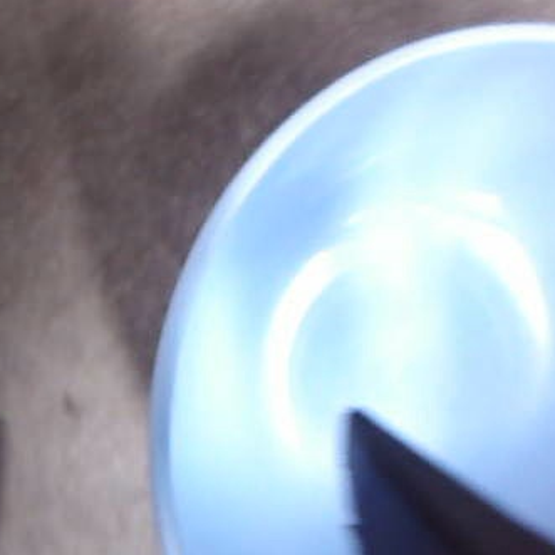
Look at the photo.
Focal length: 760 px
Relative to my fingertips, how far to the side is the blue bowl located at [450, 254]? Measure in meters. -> right by 0.063 meters
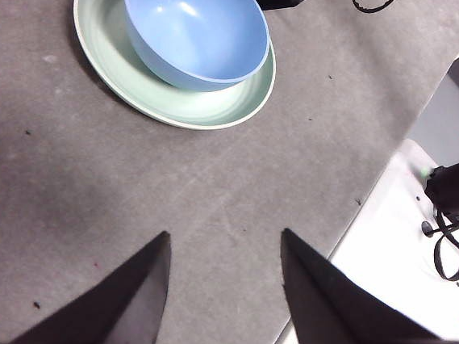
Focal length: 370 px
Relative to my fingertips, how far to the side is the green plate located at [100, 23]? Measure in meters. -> left by 0.114 meters
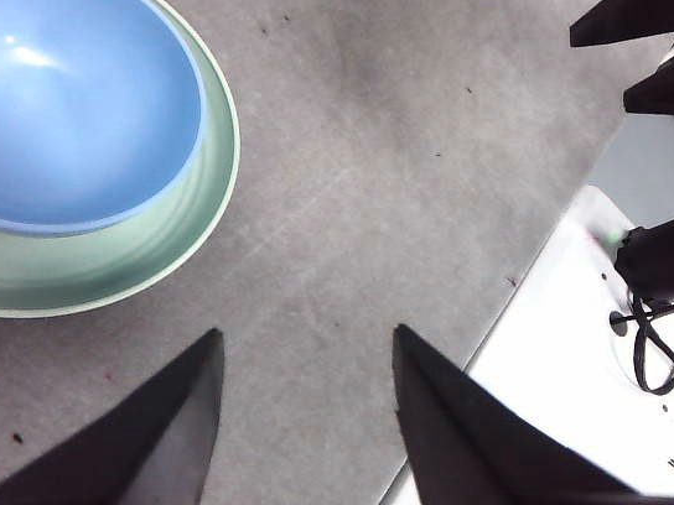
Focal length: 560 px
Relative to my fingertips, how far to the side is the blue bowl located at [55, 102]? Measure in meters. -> left by 0.132 meters
